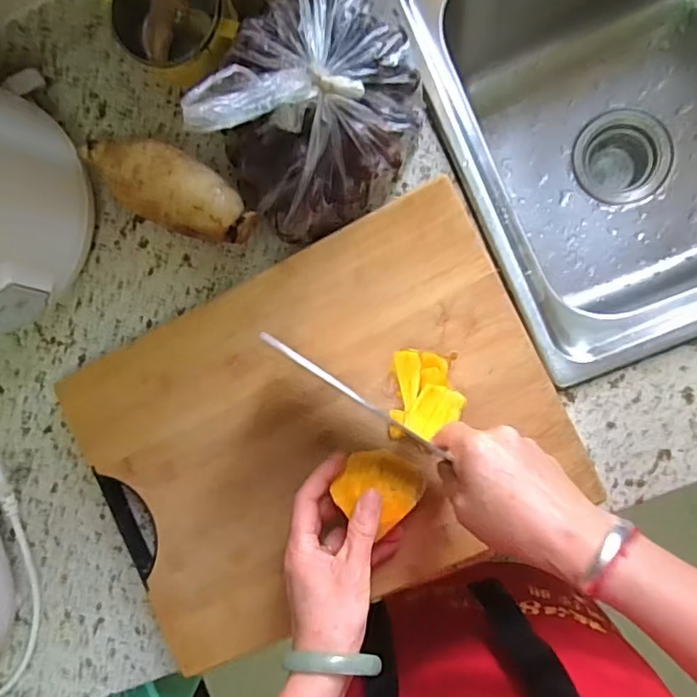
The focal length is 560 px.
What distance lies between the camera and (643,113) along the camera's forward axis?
2.138 ft

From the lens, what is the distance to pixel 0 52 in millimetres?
531

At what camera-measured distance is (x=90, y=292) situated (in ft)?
1.761

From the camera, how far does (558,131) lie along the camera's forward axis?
0.675m

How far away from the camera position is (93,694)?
0.525 meters

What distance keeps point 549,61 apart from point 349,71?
0.354m

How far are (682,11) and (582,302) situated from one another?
34.3 centimetres

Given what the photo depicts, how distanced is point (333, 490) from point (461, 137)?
31.4 centimetres

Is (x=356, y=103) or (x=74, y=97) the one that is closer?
(x=356, y=103)

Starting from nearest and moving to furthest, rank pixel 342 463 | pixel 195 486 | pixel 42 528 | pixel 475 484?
pixel 475 484 → pixel 342 463 → pixel 195 486 → pixel 42 528

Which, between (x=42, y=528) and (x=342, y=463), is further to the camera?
(x=42, y=528)

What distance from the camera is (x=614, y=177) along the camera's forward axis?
0.713 m

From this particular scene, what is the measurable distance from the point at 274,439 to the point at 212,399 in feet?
0.212

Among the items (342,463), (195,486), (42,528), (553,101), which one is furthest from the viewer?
(553,101)

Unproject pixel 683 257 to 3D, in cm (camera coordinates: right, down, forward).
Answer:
(38.1, -10.3, 63.1)

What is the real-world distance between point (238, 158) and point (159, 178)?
2.60 inches

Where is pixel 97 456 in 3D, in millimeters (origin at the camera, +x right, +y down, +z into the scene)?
(-231, 100, 511)

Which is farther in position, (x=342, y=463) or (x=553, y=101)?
(x=553, y=101)

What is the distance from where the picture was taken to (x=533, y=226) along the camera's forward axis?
0.667 meters

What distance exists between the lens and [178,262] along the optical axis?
523mm

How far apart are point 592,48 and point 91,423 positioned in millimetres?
679

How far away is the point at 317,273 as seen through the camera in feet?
1.568

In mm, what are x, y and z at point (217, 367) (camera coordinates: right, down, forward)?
(-114, 17, 484)
